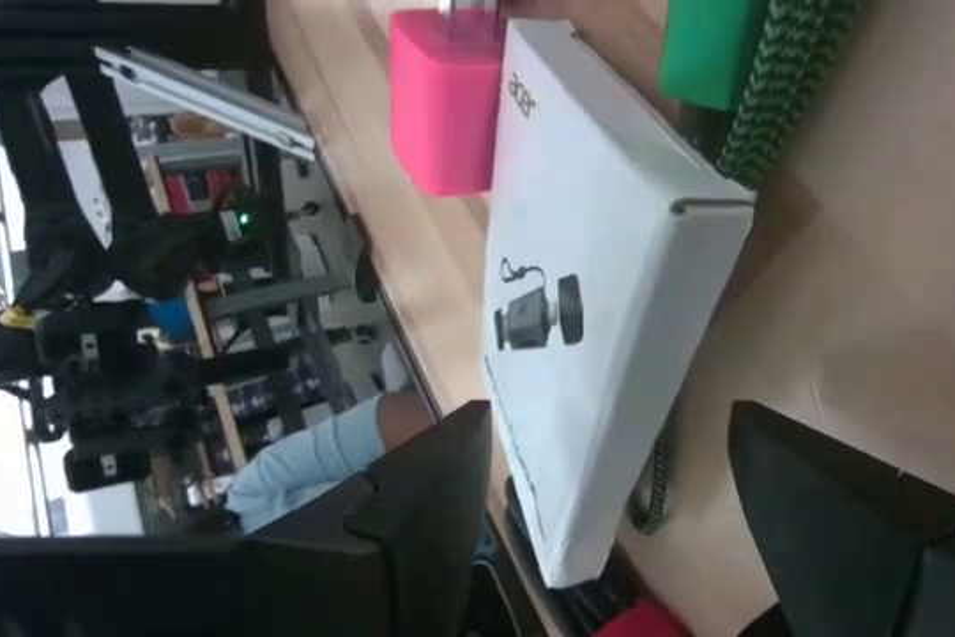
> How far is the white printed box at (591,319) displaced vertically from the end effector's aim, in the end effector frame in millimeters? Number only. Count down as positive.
-19
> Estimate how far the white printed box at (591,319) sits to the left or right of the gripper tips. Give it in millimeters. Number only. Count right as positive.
-4
